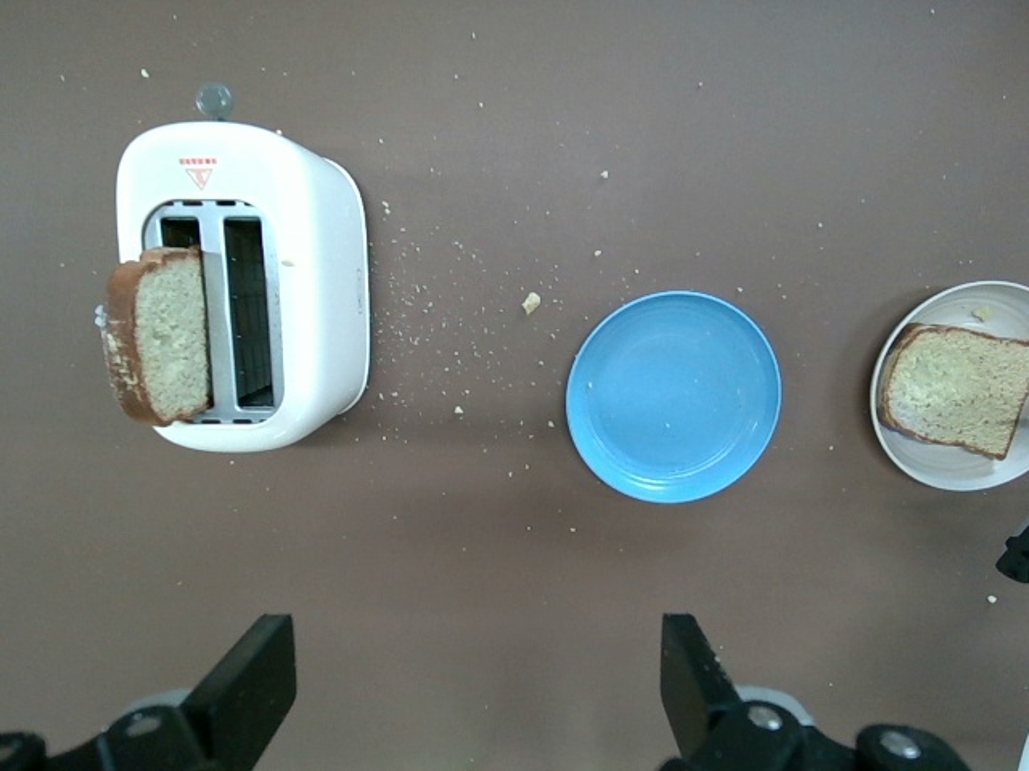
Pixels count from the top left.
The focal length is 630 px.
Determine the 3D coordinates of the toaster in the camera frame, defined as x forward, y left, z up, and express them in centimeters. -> [40.4, 16.0, 11.7]
